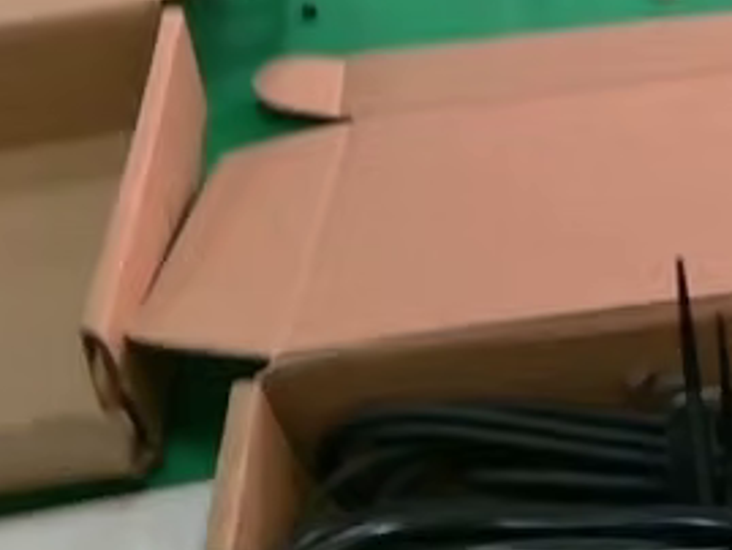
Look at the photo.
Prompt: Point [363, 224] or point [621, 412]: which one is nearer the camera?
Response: point [621, 412]

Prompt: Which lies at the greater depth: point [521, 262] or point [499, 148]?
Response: point [499, 148]

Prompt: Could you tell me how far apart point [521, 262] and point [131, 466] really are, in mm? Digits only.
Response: 123

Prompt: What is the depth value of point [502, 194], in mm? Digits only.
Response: 348

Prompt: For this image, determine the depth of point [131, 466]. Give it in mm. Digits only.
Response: 323

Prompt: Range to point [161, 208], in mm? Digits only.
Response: 360

